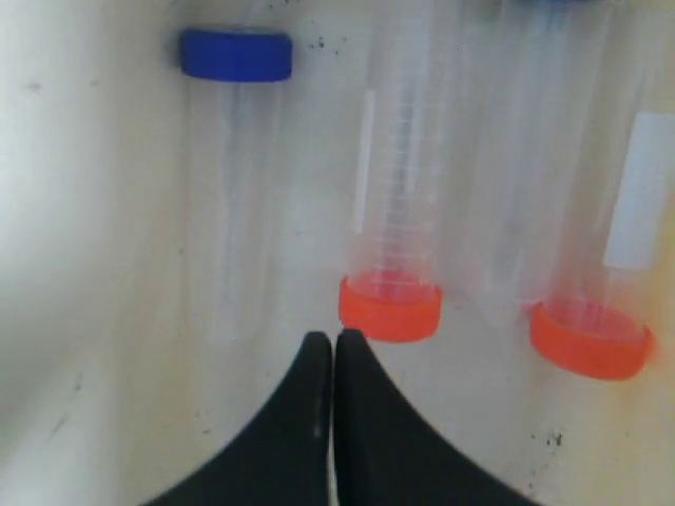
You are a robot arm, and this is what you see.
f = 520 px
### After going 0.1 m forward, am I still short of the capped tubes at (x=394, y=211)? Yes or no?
no

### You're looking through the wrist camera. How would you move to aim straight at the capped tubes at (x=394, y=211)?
0.023 m to the right, 0.013 m up

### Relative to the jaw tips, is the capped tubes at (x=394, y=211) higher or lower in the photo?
higher

